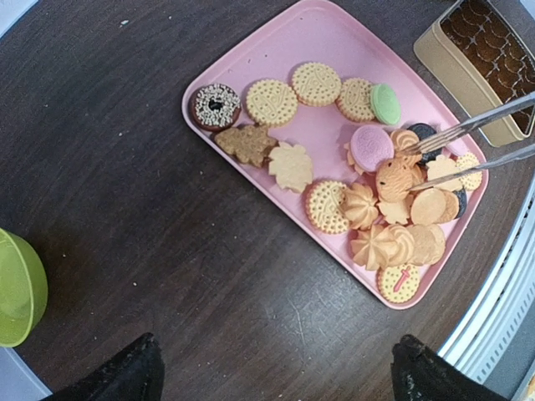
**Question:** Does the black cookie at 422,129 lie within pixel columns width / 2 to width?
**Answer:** yes

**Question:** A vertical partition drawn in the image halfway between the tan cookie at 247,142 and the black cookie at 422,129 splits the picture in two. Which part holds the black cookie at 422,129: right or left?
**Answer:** right

